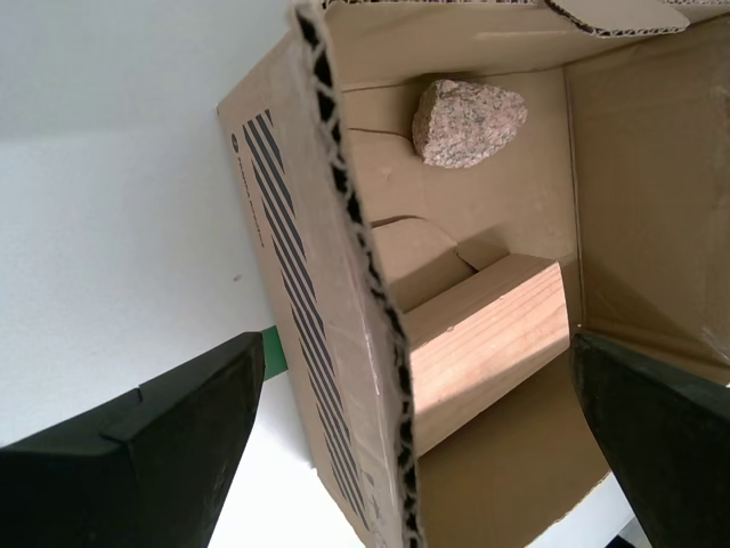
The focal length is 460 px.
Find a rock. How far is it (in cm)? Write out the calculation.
Location: (464, 120)
Endpoints: (464, 167), (473, 84)
Size in the image = √((473 − 464)² + (167 − 84)²) = 83 px
Physical size ≈ 4.4 cm
Depth = focal length × physical size / size in the image = 460 × 4.4 / 83 = 24.4 cm
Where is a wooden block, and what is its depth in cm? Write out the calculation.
Location: (495, 328)
Endpoints: (441, 294), (510, 389)
Size in the image = √((510 − 441)² + (389 − 294)²) = 117 px
Physical size ≈ 6.6 cm
Depth = focal length × physical size / size in the image = 460 × 6.6 / 117 = 25.9 cm
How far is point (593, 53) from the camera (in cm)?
27.0
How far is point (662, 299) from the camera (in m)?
0.295
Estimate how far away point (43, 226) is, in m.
0.173
